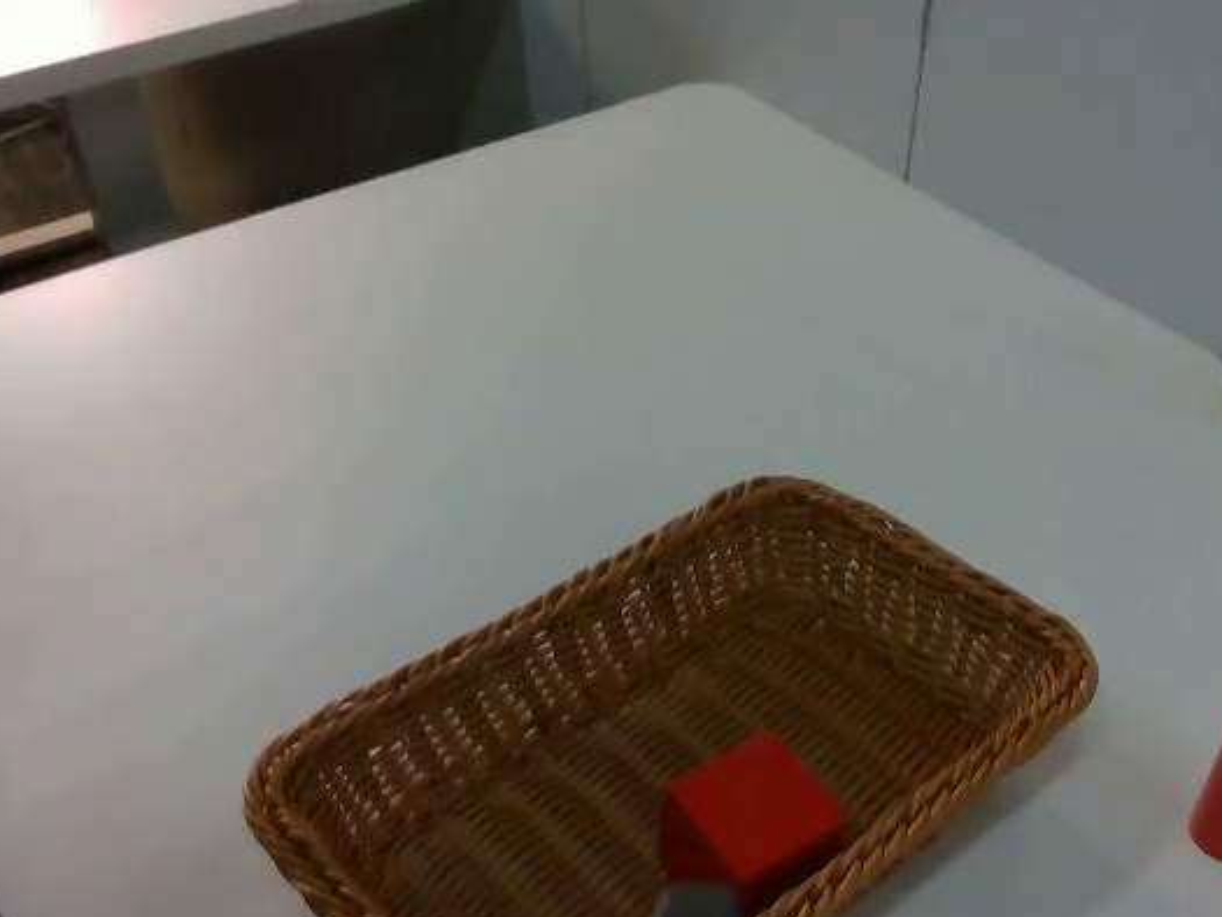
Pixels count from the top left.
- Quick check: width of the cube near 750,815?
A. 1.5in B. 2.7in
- B
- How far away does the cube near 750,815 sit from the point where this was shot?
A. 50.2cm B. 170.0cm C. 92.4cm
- A
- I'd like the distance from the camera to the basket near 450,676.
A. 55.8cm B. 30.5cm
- A
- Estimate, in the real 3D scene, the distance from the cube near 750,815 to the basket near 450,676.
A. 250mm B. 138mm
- B
